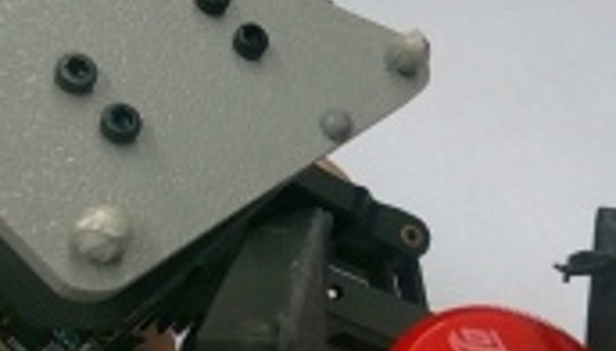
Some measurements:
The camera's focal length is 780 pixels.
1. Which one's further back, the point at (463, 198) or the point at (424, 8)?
the point at (424, 8)
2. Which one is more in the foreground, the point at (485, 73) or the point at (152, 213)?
the point at (152, 213)
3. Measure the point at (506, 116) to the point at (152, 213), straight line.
368 millimetres
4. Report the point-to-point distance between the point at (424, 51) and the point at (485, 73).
369 millimetres
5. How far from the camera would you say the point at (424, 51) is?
90 millimetres
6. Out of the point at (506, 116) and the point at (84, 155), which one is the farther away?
the point at (506, 116)
